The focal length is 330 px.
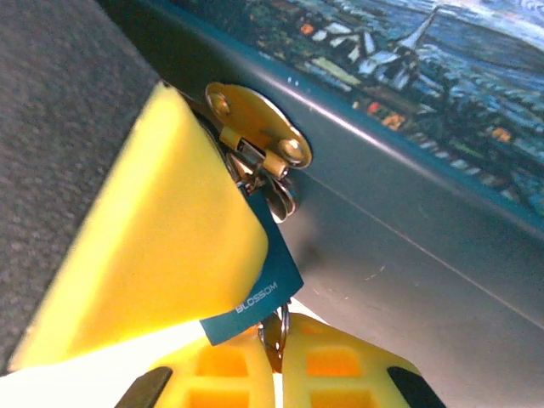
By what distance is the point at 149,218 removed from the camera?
3.9 centimetres

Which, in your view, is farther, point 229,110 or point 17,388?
point 17,388

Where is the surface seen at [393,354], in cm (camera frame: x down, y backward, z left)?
(3.0, -6.8, -2.5)

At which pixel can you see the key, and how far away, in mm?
(274, 333), 78 mm

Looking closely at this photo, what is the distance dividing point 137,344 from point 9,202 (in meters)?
0.172

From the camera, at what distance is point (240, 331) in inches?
2.77

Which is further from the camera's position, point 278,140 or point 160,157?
point 278,140

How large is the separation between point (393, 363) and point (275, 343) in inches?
0.97

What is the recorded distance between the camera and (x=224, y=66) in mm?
60

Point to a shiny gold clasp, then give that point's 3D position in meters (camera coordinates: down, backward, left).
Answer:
(255, 127), at (-0.016, -0.066, 0.004)

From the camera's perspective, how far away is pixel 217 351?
72 mm

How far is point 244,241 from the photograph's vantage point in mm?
60

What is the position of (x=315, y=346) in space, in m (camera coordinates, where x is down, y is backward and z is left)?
(0.030, -0.072, -0.009)

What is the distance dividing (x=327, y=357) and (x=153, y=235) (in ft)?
0.165

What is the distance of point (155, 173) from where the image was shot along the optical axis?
1.55 inches

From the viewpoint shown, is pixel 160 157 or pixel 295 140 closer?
pixel 160 157

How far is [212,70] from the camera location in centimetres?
6.3

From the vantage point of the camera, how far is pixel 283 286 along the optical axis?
0.073m

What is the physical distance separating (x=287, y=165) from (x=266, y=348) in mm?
40
